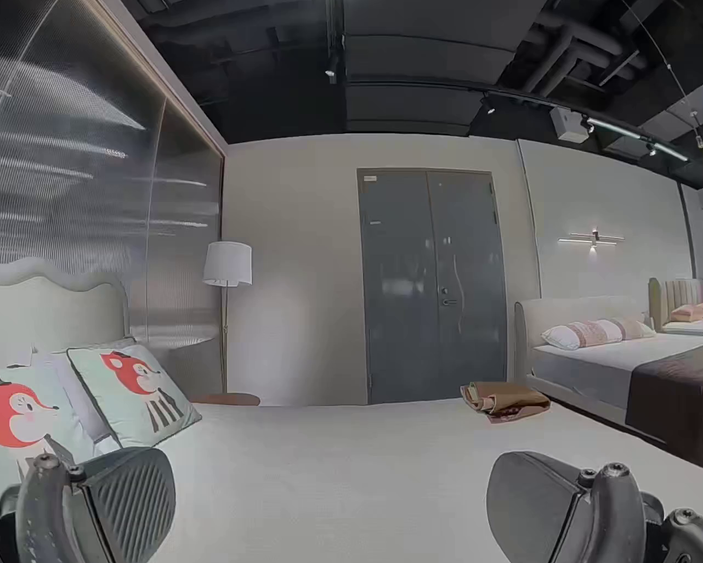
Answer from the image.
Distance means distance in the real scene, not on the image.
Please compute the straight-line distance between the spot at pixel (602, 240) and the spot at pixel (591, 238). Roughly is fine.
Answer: The distance is about 0.2 metres.
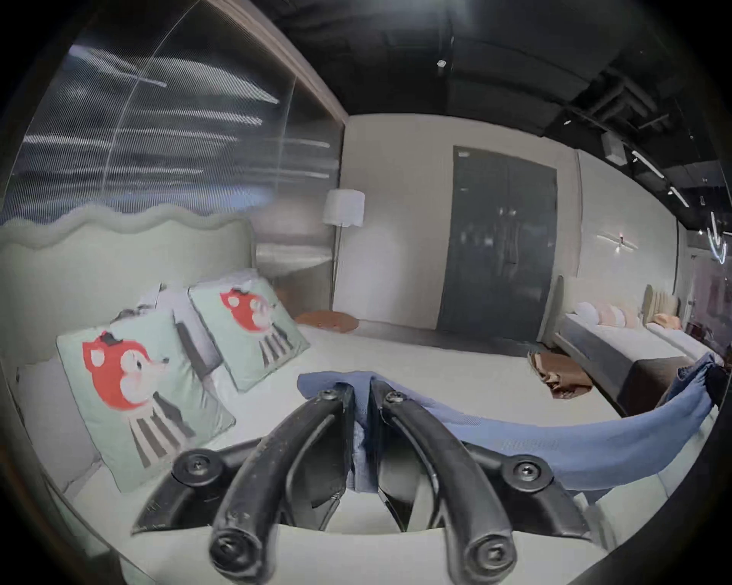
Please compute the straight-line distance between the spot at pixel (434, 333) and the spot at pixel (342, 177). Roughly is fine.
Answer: The distance is about 2.3 metres.
